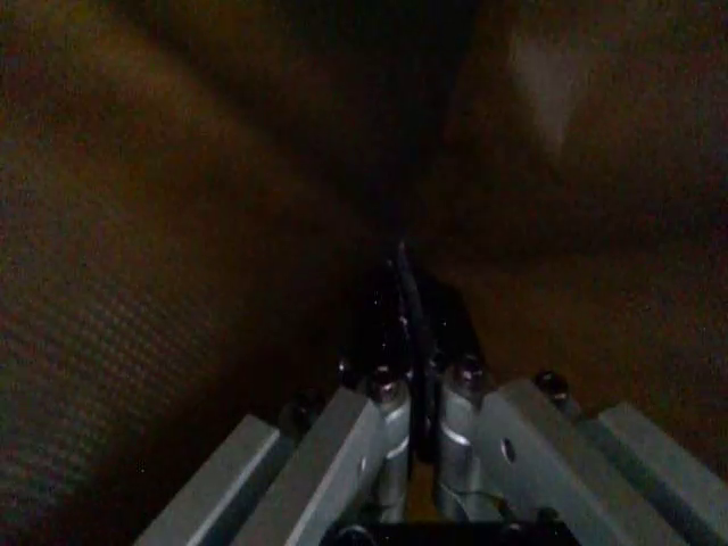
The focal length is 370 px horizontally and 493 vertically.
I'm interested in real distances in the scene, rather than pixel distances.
Give me the direct distance from the spot at (18,294) to the spot at (175,214).

Approximately 3.4 cm

How much distance separates the camera from the spot at (106,203)?

Approximately 8.6 cm

Distance of the spot at (121,282) relative to the spot at (139,329)?

Approximately 1.0 cm

Estimate the camera's range to the spot at (50,364).

Approximately 8.3 cm

Please give distance of the spot at (50,364) from the spot at (126,183).

Approximately 3.5 cm

What depth does the camera see the spot at (126,183) at?

Approximately 8.8 cm

